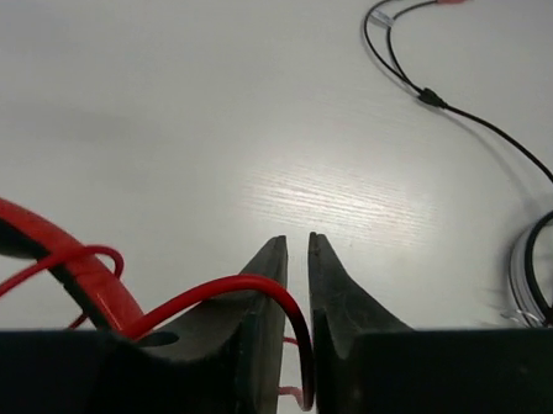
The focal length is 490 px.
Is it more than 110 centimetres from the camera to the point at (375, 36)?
Nope.
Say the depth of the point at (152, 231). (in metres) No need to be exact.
About 0.41 metres.
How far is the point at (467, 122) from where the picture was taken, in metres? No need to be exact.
About 0.46 metres.
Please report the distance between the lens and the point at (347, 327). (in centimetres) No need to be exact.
About 8 centimetres.
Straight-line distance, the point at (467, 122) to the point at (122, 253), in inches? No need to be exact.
About 13 inches.
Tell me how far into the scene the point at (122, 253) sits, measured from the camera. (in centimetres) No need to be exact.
About 40 centimetres.
